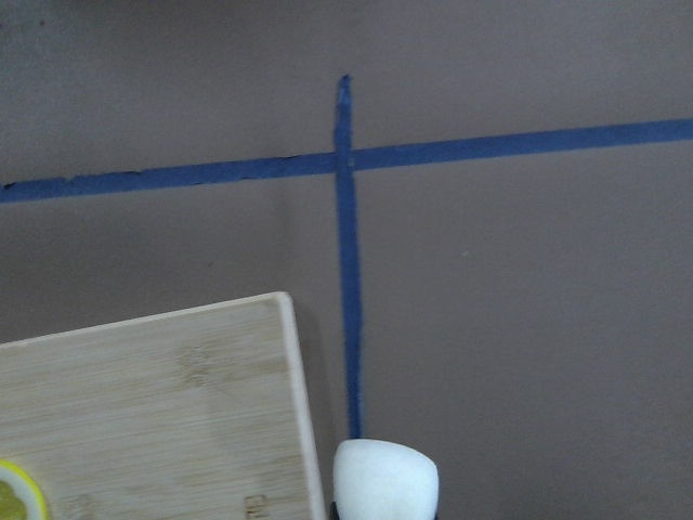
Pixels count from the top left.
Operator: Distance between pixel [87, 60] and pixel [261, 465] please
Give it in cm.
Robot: 21 cm
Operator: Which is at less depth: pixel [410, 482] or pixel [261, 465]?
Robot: pixel [410, 482]
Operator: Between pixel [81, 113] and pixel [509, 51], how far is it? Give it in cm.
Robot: 20 cm
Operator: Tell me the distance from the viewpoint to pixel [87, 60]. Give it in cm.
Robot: 24 cm
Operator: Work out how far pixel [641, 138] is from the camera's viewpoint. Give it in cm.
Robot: 23 cm
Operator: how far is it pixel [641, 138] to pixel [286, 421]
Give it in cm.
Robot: 20 cm
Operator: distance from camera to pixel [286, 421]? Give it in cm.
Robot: 22 cm
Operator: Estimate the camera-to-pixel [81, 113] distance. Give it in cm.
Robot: 24 cm
